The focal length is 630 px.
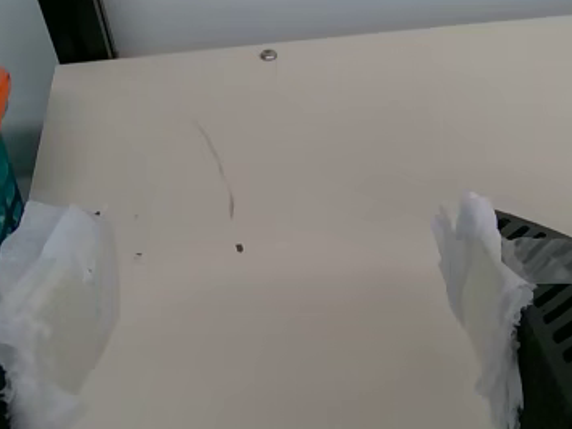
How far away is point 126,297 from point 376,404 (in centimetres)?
14.8

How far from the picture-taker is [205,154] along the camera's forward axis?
1.405 feet

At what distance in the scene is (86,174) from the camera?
0.419 metres

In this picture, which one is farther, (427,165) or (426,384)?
(427,165)

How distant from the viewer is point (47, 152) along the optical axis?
0.436 metres

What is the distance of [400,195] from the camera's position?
15.62 inches

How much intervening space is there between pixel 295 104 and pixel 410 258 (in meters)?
0.159

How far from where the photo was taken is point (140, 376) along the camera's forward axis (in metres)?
0.320

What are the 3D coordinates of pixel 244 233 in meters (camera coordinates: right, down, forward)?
(-0.025, 0.011, 0.380)

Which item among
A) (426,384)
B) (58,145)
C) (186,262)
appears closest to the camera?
(426,384)

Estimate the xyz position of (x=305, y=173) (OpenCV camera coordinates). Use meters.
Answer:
(0.013, -0.027, 0.413)

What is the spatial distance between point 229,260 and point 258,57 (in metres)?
0.203

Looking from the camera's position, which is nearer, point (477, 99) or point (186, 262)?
point (186, 262)

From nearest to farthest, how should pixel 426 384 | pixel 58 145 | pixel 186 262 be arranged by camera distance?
pixel 426 384 → pixel 186 262 → pixel 58 145

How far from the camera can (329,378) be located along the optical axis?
0.314 m

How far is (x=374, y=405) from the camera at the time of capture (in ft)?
0.993

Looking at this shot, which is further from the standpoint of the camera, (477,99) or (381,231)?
(477,99)

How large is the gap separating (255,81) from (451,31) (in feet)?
0.573

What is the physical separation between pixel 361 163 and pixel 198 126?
4.67 inches

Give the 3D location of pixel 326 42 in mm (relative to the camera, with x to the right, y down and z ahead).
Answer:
(33, -139, 513)

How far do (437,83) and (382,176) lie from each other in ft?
0.368

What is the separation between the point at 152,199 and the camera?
1.320ft

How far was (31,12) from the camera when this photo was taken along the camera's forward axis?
0.524 metres
